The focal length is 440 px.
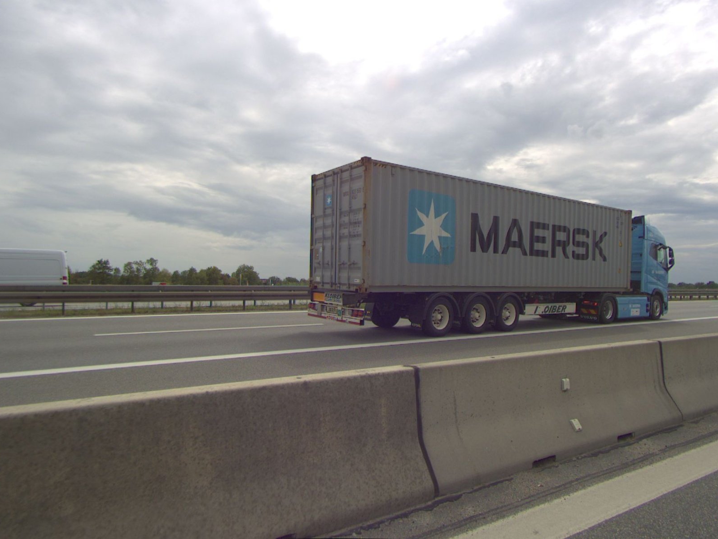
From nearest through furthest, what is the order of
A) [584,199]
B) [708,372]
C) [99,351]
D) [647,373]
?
1. [647,373]
2. [708,372]
3. [99,351]
4. [584,199]

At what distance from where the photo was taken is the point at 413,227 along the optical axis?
10609 millimetres

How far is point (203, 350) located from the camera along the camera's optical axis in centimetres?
796

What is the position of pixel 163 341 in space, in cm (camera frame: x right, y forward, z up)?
(-390, 867, -137)

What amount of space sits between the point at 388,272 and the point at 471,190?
3.49m

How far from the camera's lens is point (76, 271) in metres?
20.9

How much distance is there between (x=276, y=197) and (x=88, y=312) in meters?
8.13

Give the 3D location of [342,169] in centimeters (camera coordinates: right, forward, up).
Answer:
(-36, 944, 206)

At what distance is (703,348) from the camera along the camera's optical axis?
575 centimetres

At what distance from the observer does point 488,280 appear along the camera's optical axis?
12.3m

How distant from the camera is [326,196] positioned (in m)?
9.23

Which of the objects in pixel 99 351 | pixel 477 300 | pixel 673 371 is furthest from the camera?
pixel 477 300

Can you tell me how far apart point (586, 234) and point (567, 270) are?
164cm

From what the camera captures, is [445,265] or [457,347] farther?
[445,265]

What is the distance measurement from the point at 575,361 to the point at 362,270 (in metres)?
5.95

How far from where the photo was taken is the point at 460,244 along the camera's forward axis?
37.9 ft

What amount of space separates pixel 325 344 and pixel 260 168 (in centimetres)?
455

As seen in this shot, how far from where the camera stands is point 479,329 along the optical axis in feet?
40.0

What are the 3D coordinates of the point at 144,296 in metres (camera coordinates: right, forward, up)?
(-7.28, 14.71, -0.88)

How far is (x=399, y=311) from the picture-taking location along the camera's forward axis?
34.8ft

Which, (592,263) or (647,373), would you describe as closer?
(647,373)

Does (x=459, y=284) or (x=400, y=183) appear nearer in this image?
(x=400, y=183)

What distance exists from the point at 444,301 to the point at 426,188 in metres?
2.76
